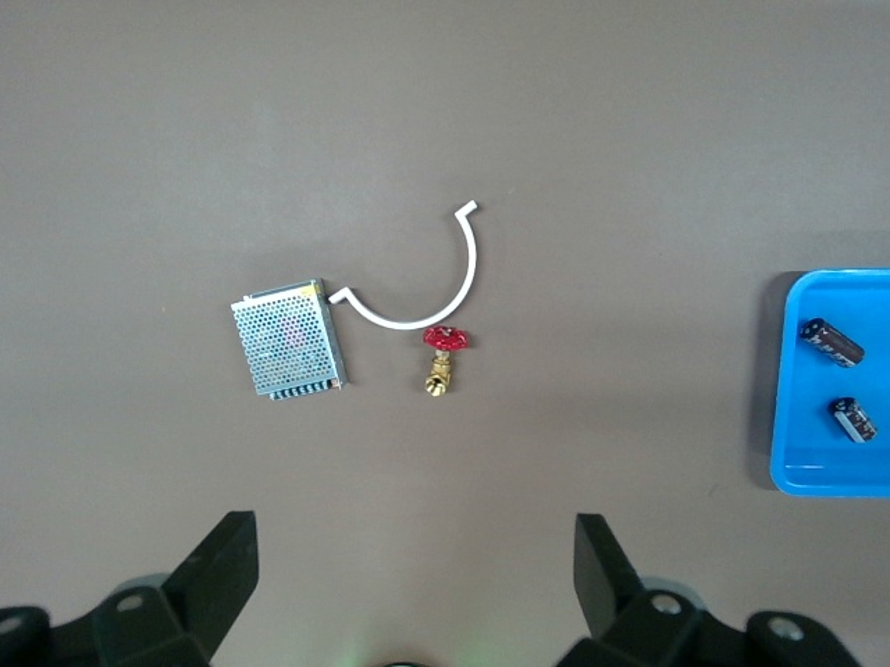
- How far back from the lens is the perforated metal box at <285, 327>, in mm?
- Looks like 606 mm.
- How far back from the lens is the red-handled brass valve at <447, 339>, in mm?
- Looks like 603 mm.
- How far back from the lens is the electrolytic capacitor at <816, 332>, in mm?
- Looks like 597 mm.
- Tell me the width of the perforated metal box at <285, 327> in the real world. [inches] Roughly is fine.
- I'd say 4 in.
